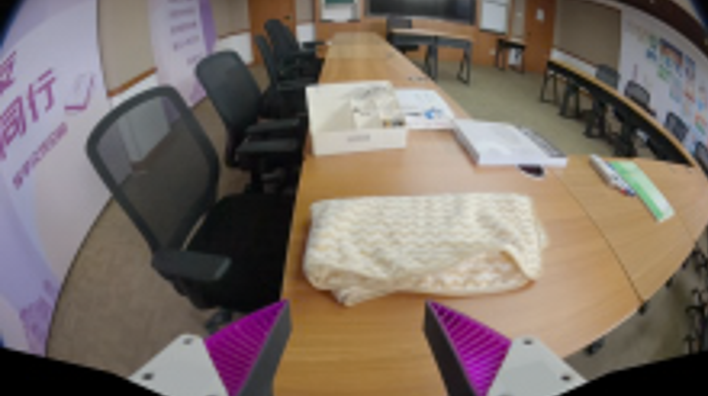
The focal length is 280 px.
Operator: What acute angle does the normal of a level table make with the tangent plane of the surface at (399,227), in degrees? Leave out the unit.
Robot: 89
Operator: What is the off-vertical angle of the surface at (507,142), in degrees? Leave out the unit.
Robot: 89
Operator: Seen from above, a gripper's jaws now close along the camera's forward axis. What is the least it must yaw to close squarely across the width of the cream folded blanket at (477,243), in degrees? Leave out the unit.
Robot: 1
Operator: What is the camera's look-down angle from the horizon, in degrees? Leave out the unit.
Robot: 39
